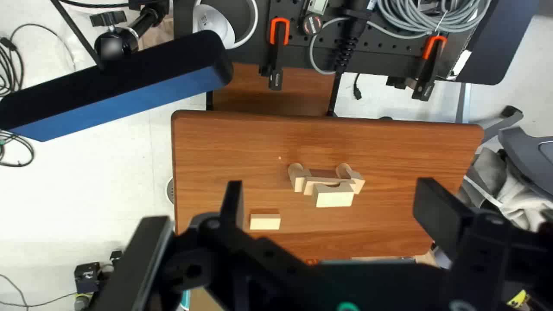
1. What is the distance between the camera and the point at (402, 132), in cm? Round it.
61 cm
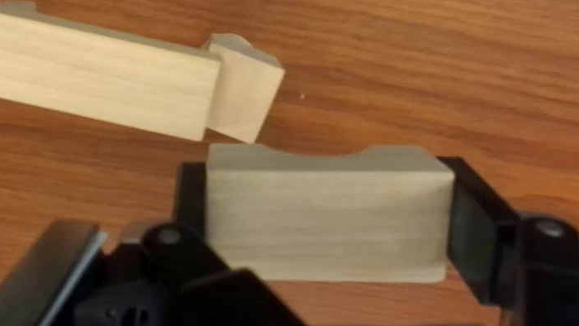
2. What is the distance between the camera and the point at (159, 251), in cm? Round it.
11 cm
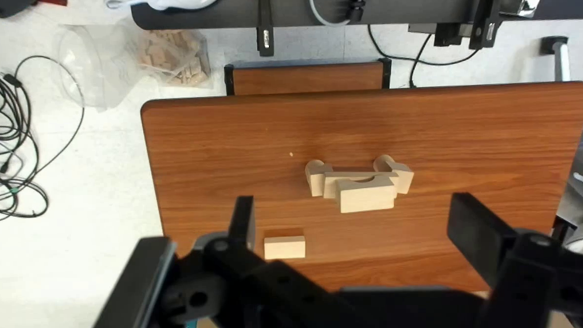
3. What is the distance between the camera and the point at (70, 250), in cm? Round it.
146 cm
